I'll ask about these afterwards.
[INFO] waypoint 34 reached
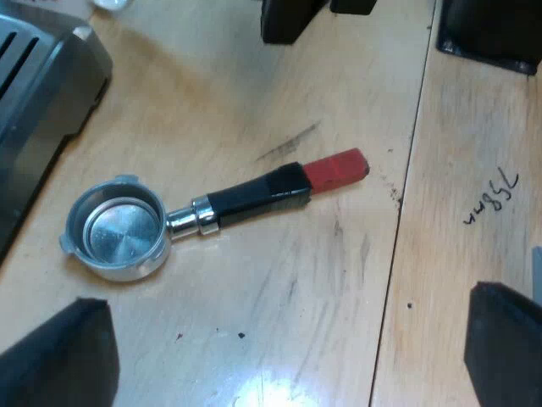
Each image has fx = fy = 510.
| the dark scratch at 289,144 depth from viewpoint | 405 millimeters |
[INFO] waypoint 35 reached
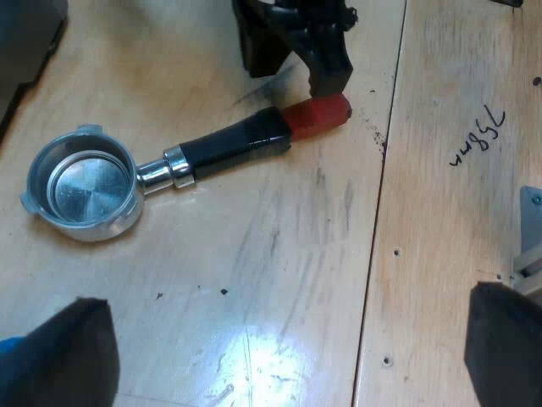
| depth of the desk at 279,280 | 321 millimeters |
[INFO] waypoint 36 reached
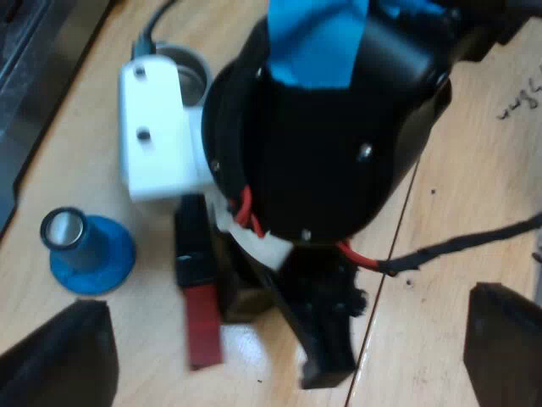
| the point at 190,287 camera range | 309 millimeters |
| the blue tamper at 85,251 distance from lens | 275 millimeters |
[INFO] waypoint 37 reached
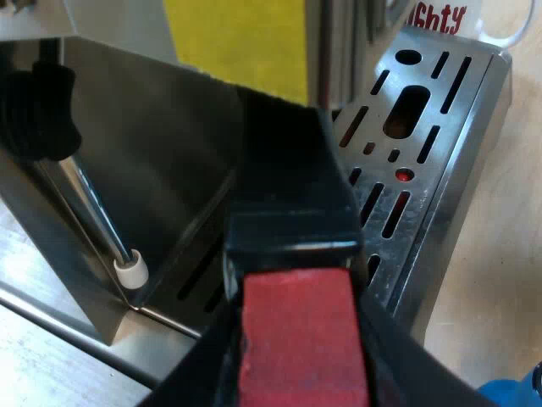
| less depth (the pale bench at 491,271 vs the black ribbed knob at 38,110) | the black ribbed knob |
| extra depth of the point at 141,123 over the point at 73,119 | 36 millimeters |
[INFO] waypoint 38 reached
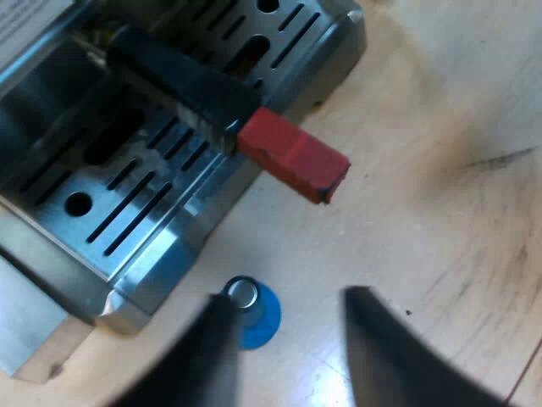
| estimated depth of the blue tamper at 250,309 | 315 millimeters |
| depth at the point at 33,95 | 343 millimeters |
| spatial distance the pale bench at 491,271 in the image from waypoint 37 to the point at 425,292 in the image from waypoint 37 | 89 millimeters |
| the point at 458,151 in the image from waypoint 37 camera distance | 308 millimeters |
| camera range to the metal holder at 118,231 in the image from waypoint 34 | 334 millimeters |
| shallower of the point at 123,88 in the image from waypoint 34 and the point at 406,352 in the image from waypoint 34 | the point at 406,352 in the image from waypoint 34 |
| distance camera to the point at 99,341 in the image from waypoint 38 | 373 millimeters |
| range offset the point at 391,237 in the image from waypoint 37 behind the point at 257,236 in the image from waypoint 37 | 179 millimeters |
